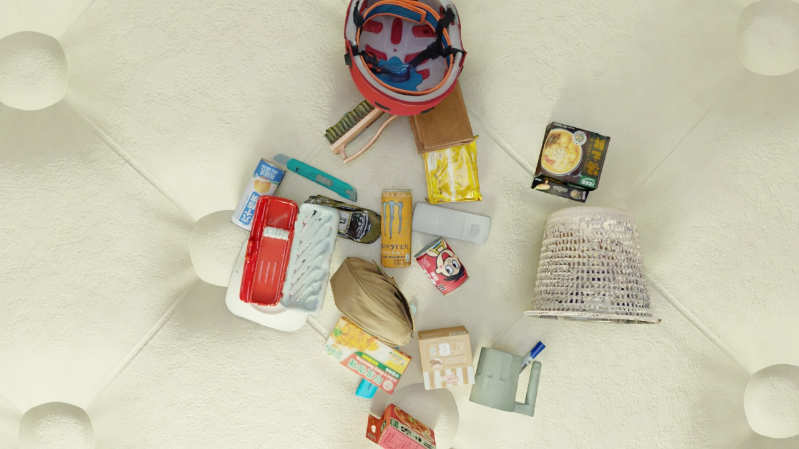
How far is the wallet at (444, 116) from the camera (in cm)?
105.8
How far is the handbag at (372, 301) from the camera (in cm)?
100.6
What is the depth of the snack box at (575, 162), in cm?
107.7
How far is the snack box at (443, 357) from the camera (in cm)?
107.1
